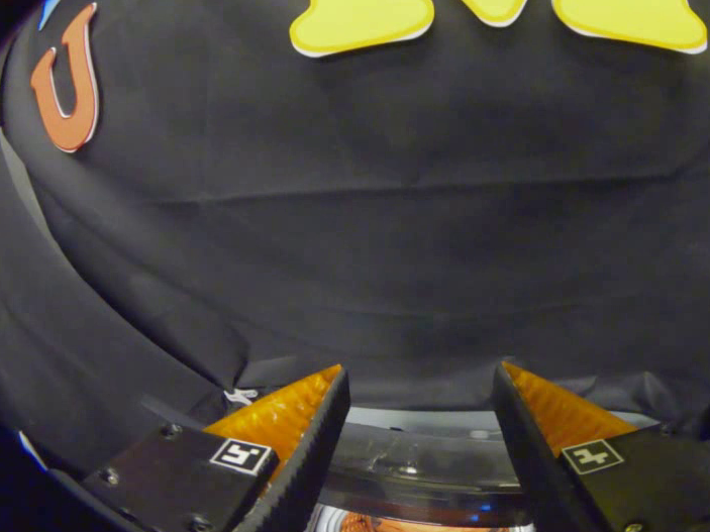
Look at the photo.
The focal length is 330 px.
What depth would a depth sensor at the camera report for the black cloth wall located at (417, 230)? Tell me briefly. 408 mm or so.
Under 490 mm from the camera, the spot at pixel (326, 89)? yep
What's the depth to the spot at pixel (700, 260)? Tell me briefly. It's roughly 318 mm from the lens.
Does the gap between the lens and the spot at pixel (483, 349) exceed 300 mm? yep
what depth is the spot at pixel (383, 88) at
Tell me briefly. It's about 255 mm away.
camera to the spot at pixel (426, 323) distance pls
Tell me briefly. The spot at pixel (426, 323) sits about 616 mm away.
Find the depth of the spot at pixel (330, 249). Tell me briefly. 482 mm, roughly.
